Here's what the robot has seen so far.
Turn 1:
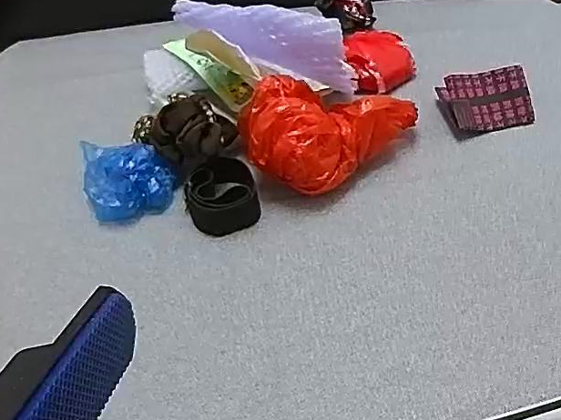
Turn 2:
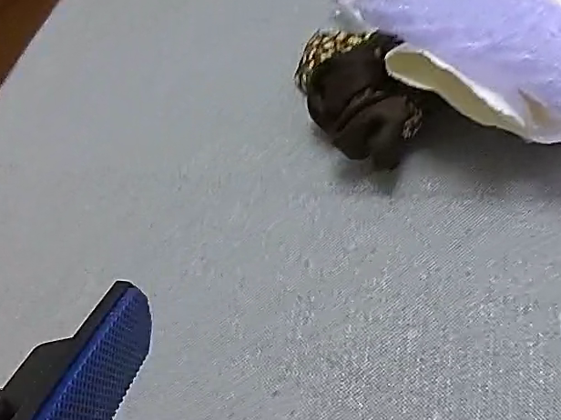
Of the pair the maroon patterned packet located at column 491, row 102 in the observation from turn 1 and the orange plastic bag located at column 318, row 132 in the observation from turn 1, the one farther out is the maroon patterned packet.
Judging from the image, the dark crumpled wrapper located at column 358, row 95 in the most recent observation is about 7.1 centimeters long.
